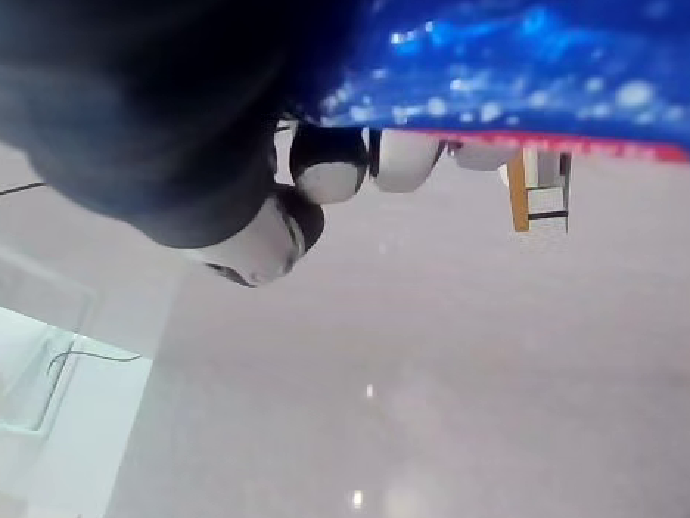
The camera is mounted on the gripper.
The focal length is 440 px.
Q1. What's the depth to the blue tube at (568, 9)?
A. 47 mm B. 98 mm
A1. A

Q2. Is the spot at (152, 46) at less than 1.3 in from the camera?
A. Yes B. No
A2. B

